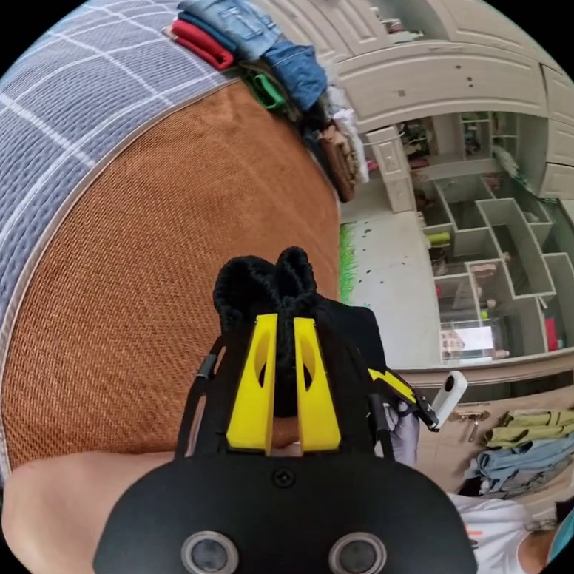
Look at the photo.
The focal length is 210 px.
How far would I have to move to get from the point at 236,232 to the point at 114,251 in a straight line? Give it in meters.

roughly 0.225 meters

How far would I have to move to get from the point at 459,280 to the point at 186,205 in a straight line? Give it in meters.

roughly 2.038 meters

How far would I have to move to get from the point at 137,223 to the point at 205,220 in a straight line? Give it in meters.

roughly 0.118 meters

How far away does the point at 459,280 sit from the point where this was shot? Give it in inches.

roughly 57.4 inches

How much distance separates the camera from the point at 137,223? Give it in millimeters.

roughly 224 millimeters

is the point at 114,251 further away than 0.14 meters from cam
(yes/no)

yes

